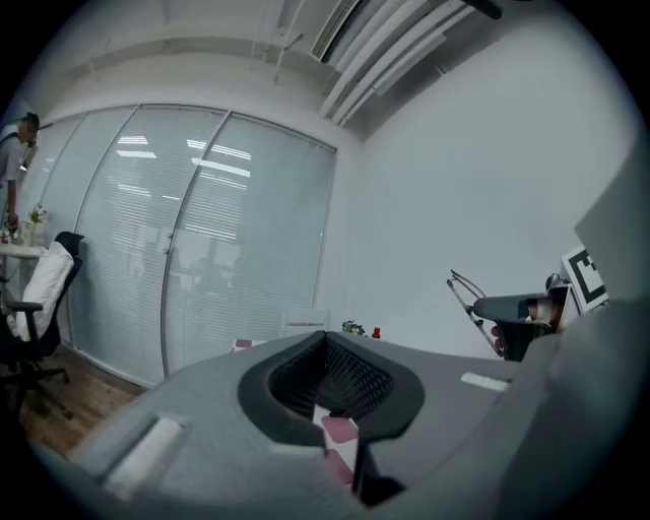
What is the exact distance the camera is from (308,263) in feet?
3.783

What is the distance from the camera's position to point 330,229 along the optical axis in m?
1.232

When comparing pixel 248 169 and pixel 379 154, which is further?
pixel 379 154

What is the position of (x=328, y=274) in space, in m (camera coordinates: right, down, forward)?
(0.027, 0.125, 1.201)

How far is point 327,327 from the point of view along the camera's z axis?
3.723ft

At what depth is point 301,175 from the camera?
1.168m

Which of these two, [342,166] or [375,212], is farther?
[342,166]

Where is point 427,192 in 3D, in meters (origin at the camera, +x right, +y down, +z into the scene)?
(0.591, -0.386, 0.754)

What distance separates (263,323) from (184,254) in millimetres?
708

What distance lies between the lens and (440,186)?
2.228 feet

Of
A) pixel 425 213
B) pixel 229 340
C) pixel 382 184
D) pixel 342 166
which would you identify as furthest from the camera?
pixel 342 166

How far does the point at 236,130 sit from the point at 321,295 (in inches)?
60.43

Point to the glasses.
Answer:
(466, 298)

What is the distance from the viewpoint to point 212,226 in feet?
2.877

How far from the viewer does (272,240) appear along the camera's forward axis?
104.9 cm

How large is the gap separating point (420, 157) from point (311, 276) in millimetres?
1145

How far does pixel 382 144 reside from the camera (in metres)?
1.183

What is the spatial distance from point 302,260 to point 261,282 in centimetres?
33.3
